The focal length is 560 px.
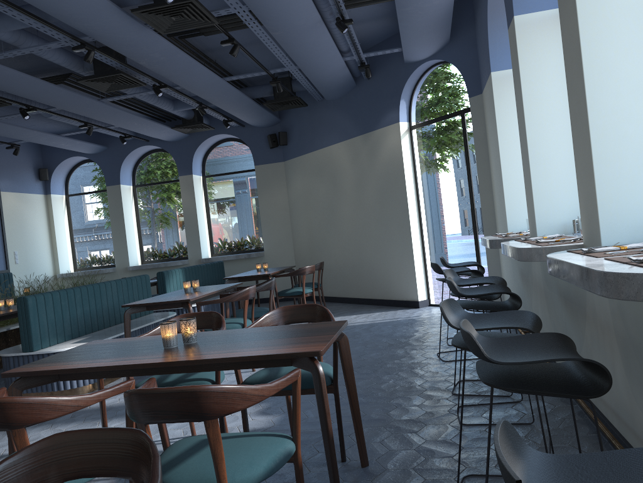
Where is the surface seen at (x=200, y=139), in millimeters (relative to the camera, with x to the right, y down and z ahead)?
(-2395, -2022, 11032)

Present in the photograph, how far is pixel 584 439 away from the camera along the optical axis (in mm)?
2875

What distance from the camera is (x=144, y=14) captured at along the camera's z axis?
507cm

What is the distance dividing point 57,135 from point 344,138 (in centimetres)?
512

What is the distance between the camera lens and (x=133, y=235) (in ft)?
38.3

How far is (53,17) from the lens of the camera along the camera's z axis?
17.8ft

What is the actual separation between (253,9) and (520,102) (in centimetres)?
270

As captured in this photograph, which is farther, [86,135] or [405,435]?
[86,135]

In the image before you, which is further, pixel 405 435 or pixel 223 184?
pixel 223 184

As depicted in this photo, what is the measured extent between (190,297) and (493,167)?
368 cm

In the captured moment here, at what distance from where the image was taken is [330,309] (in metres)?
8.96

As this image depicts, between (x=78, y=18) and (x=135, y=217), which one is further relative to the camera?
(x=135, y=217)

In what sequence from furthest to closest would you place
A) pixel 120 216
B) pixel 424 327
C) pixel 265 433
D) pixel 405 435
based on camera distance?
pixel 120 216 → pixel 424 327 → pixel 405 435 → pixel 265 433

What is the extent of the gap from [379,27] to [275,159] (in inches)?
151

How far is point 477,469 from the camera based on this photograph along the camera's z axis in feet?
8.77

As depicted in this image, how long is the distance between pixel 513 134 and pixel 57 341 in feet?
16.3

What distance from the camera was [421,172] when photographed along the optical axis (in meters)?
8.00

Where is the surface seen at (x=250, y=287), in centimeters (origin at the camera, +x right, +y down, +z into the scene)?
(-67, 43, 525)

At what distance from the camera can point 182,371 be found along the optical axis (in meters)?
2.44

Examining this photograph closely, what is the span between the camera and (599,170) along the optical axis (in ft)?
8.66

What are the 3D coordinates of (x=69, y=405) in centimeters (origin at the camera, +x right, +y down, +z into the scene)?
(-88, 57, 194)

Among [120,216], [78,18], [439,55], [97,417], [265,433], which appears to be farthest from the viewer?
[120,216]

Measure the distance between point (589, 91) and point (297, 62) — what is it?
5.05 meters
